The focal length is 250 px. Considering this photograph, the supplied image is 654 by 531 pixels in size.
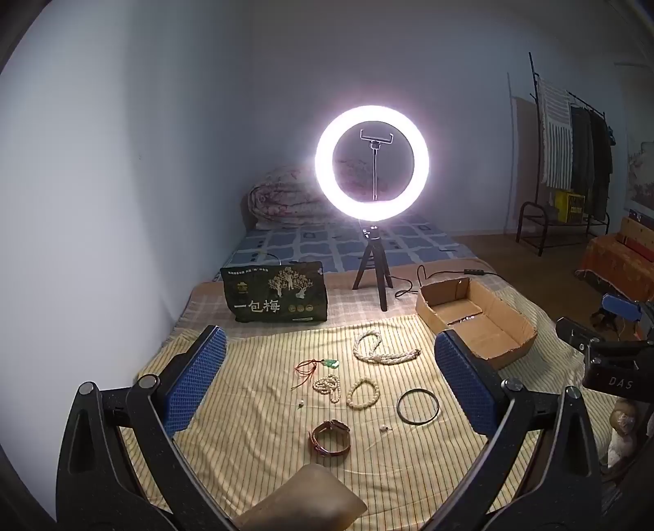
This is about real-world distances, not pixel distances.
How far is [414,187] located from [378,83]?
144.8 centimetres

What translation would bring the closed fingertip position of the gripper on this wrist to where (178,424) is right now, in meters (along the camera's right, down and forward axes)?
(-0.051, 0.023, -0.069)

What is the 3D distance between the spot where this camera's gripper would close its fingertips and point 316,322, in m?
0.462

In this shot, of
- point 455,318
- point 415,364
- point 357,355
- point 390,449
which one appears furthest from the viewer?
point 455,318

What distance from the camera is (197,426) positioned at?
0.309 meters

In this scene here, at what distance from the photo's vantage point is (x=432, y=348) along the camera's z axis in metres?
0.455

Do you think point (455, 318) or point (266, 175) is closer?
point (455, 318)

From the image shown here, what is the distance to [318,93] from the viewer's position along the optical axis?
4.902ft

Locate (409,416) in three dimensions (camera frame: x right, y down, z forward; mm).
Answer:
(130, 249, 326)

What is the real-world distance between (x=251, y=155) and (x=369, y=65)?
108.0 cm

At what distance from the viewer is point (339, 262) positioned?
0.918 m

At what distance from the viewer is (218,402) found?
1.183 feet

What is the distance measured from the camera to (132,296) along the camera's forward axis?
416mm

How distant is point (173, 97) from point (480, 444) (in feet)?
3.551

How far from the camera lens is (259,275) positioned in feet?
1.799

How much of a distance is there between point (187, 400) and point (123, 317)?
1.572 ft

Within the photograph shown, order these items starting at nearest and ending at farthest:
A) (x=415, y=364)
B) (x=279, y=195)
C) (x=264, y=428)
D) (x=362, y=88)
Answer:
(x=264, y=428) < (x=415, y=364) < (x=279, y=195) < (x=362, y=88)

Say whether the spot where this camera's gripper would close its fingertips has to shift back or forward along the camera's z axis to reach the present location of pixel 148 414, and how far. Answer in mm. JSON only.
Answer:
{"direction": "back", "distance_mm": 81}

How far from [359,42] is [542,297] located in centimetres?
208.0

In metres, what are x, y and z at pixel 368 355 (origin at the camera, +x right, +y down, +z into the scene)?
(0.079, 0.189, 0.458)

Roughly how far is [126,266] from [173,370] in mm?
496

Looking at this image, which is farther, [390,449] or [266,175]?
[266,175]

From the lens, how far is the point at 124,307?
384 mm

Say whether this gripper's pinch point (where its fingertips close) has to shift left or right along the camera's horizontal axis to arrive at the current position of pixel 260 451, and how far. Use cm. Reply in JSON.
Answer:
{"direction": "left", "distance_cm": 9.8}

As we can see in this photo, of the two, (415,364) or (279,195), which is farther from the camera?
(279,195)

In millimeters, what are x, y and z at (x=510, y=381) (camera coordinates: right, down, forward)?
(64, 43, 63)

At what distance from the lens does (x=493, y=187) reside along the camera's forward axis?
6.010 ft
